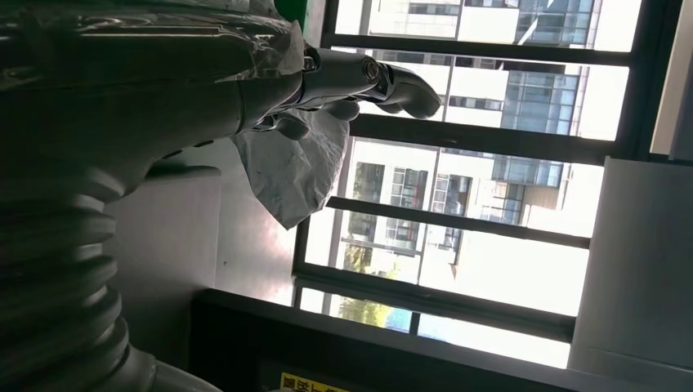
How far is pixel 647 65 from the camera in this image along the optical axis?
62.78 inches

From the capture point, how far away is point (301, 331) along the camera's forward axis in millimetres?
340

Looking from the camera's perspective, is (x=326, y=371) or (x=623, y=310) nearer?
(x=326, y=371)

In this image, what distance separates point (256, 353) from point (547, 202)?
1770 mm

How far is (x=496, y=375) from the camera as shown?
29.7cm

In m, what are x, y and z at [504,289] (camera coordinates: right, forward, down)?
(0.817, 1.835, 0.509)

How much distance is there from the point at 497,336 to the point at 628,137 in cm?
116.0

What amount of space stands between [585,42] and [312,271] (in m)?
1.847

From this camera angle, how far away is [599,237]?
157.6 centimetres

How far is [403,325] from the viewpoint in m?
1.960

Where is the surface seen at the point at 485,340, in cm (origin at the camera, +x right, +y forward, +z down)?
(72.3, 184.5, 78.0)

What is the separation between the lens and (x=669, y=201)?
5.003 feet

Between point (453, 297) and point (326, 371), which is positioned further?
point (453, 297)

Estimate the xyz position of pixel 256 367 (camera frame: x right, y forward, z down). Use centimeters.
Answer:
(-9.3, 35.1, 17.6)

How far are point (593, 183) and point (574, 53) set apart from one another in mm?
628

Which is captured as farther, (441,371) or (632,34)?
(632,34)

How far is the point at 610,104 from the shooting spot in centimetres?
164.7

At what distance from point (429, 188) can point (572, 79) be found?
2.822 feet

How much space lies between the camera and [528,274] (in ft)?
5.899

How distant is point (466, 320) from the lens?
186.2 centimetres

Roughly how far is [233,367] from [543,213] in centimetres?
177.4
